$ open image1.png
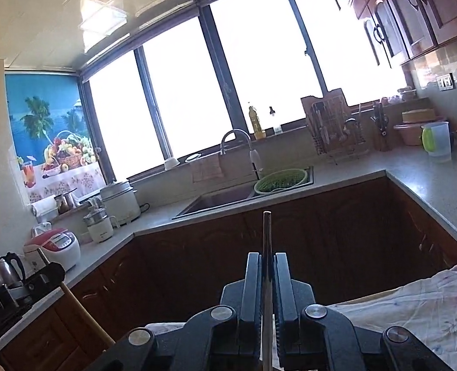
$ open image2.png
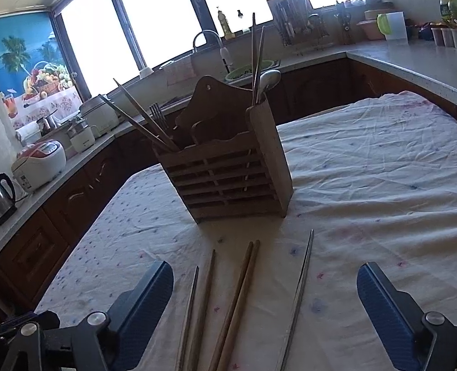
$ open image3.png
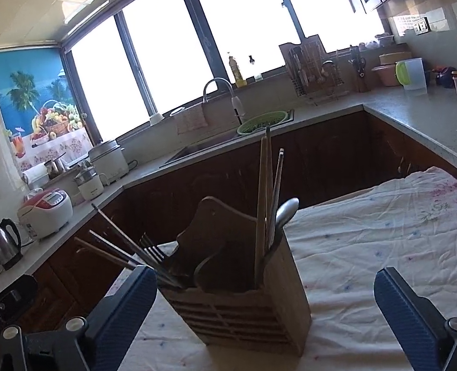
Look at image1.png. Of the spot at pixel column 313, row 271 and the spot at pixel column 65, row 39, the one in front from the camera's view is the spot at pixel column 313, row 271.
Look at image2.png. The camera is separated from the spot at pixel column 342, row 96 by 1.22 m.
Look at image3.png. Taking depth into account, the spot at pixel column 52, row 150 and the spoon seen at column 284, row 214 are 2.21 m apart.
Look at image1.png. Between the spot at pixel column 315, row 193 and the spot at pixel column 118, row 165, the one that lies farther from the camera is the spot at pixel column 118, row 165.
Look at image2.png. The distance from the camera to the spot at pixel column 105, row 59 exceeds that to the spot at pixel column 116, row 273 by 1.70 m.
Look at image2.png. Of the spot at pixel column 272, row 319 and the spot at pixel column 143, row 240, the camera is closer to the spot at pixel column 272, row 319.
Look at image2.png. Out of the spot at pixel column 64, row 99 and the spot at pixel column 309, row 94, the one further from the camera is the spot at pixel column 64, row 99.
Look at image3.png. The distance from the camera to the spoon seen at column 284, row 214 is 0.25 m.
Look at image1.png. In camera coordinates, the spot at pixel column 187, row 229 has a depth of 1.42 m.
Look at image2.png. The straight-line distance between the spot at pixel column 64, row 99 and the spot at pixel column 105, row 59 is 0.52 m.
